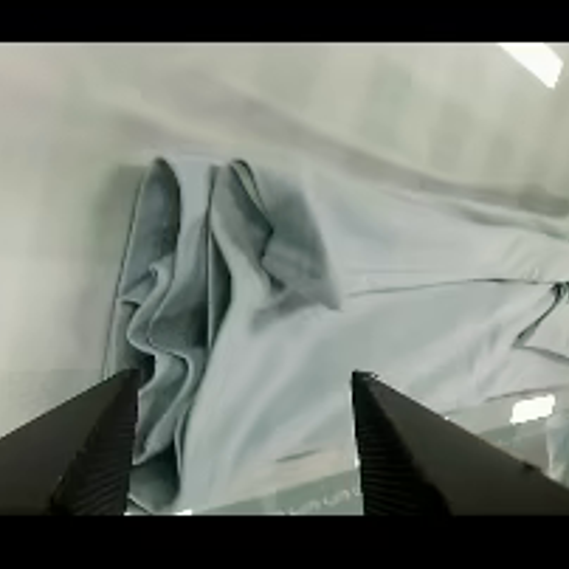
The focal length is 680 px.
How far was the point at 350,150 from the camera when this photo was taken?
330 millimetres

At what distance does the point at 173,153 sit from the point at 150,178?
0.014 m

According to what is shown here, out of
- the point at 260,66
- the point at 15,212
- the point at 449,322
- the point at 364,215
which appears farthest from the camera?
the point at 449,322

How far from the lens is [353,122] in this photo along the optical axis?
32.5cm

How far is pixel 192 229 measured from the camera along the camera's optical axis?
0.263 metres

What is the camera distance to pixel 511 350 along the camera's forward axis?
22.78 inches

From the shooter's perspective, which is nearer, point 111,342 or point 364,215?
point 111,342

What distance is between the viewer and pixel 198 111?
0.822 feet

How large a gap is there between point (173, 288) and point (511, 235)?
318mm

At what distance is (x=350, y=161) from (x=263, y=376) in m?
0.112

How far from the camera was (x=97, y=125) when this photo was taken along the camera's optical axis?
220mm

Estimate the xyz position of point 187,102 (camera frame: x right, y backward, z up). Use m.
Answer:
(-0.035, -0.245, 0.066)

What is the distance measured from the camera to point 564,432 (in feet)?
2.612

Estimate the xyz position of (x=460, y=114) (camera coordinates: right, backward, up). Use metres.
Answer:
(0.102, -0.400, 0.099)

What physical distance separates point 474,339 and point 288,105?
292 mm

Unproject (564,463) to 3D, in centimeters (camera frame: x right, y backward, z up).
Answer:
(34.2, -84.0, -21.9)

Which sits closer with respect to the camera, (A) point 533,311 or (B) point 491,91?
(B) point 491,91

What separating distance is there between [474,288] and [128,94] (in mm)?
334

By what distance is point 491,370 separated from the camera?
1.814 ft

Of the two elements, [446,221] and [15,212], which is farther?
[446,221]

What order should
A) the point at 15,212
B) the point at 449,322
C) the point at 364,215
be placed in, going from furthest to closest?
the point at 449,322 → the point at 364,215 → the point at 15,212

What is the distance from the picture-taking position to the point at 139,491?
28.1cm

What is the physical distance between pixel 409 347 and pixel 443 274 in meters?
0.052
